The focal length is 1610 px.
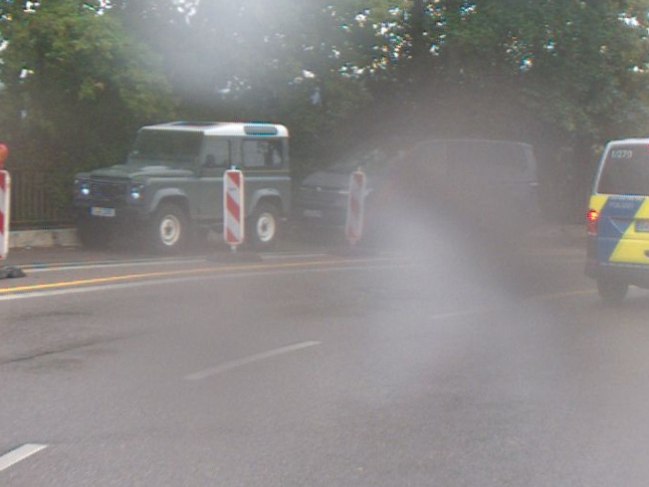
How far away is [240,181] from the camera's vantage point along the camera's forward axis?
23.9 metres

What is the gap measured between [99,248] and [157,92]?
3.30 metres

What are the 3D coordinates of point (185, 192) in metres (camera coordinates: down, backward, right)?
(-0.74, -24.70, -2.12)

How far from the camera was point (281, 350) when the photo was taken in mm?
13765

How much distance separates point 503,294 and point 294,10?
1138 cm

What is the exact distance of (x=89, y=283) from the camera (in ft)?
63.0

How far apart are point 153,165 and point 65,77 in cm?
838

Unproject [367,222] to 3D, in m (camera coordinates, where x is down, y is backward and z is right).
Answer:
(-0.35, -28.32, 0.74)

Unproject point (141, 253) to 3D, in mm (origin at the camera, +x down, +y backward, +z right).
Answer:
(156, -24847, -2819)

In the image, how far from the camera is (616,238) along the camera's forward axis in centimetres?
1924

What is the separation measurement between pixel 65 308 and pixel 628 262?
677 centimetres

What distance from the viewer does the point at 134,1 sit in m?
30.1

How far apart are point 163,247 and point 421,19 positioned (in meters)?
14.0

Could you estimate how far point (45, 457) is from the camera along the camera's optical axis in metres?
8.15

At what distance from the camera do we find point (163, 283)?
64.2 feet

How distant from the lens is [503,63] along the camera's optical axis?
39753 mm

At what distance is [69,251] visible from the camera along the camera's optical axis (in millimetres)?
24960
